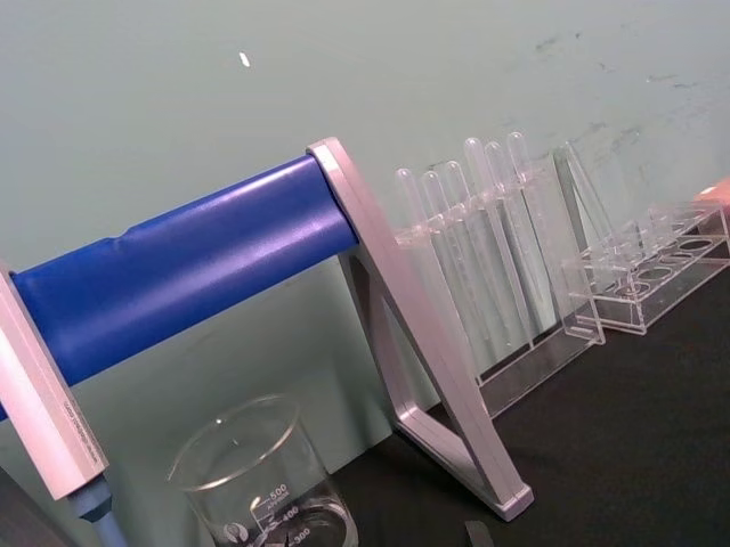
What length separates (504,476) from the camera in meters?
0.330
